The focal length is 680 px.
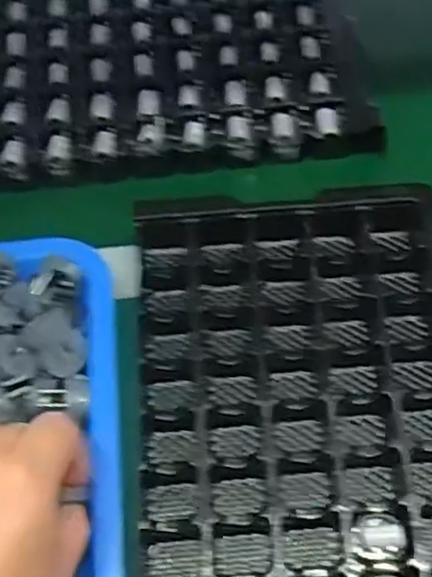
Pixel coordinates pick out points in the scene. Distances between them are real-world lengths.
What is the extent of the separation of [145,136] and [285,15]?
0.166m

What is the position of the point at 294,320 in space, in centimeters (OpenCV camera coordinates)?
(4.9, 2.0, 41.7)

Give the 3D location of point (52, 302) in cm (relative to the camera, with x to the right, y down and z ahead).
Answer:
(-9.7, 1.0, 42.1)

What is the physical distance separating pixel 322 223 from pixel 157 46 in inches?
8.53

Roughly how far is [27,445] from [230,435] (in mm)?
131

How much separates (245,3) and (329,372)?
33.6 cm

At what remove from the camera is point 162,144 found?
20.09 inches

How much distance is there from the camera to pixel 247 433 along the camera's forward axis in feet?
1.319

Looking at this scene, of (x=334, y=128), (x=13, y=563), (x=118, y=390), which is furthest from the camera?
(x=334, y=128)

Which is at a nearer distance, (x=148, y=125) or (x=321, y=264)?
(x=321, y=264)

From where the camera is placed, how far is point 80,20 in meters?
0.588

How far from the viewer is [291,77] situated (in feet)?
1.754

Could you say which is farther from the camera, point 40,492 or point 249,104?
point 249,104

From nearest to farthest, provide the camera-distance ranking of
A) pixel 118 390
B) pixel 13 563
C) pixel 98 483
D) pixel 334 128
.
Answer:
pixel 13 563 < pixel 98 483 < pixel 118 390 < pixel 334 128

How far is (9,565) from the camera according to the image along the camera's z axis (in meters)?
0.277

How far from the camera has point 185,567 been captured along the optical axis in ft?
1.192

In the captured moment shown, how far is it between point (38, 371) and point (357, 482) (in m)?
0.195

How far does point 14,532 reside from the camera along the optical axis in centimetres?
28.0

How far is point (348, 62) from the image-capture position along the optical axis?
21.10 inches

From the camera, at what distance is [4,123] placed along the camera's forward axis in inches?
20.86

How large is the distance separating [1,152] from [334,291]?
257mm

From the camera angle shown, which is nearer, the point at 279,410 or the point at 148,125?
the point at 279,410

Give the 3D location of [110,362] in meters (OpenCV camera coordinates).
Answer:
(-0.061, 0.044, 0.403)
